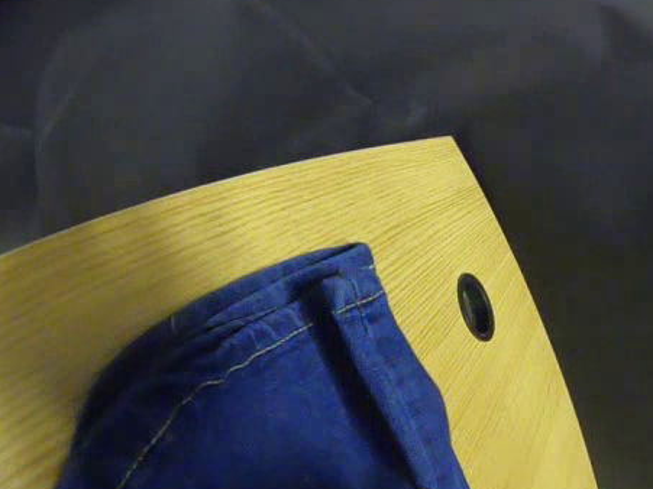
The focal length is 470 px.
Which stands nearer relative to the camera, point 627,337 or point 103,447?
point 103,447

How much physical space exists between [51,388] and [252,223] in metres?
0.12

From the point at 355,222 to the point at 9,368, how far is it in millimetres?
206

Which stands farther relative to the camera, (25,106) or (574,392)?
(574,392)

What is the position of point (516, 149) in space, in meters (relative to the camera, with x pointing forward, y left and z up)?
(0.427, -0.183, 0.115)

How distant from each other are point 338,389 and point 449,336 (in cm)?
13.5

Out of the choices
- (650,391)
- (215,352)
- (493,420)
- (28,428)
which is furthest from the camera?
(650,391)

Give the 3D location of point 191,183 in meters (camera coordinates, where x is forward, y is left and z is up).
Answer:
(0.409, 0.121, 0.067)

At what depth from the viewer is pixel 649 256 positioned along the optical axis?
36.8cm

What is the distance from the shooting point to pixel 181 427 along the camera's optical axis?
0.13 m

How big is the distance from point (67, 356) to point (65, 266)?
3.4 centimetres

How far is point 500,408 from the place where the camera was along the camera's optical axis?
0.31m

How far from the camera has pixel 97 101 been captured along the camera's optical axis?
1.162 ft

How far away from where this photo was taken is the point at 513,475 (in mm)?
287

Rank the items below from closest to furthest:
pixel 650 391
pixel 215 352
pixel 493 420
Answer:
pixel 215 352 → pixel 493 420 → pixel 650 391

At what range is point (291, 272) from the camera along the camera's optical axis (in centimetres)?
20.1

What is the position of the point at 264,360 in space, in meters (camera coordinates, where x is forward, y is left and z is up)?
(0.168, 0.024, -0.049)

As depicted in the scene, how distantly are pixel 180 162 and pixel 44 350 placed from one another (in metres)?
0.31

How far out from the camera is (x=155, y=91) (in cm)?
35.9

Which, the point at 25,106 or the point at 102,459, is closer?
the point at 102,459

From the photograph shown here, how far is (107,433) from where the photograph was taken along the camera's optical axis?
11.6 cm

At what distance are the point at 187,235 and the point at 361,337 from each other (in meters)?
0.09

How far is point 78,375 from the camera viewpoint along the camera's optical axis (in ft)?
0.40
